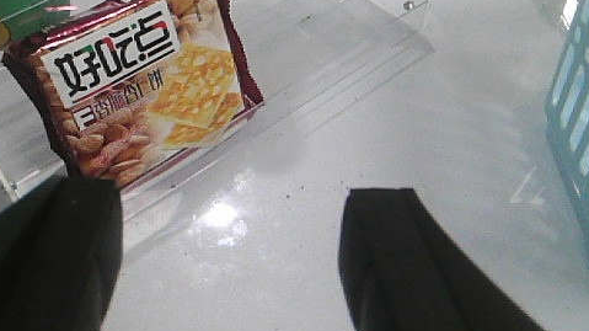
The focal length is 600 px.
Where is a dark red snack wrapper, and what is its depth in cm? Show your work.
Position in the image: (137, 84)
Opposite edges: (46, 128), (237, 35)
Size in the image = √((237 - 46)² + (128 - 35)²) = 212 px
Physical size ≈ 13.5 cm
Distance = focal length · physical size / size in the image = 600 · 13.5 / 212 = 38.2 cm
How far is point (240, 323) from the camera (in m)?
0.348
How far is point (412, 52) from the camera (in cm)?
49.7
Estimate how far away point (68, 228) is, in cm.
9.8
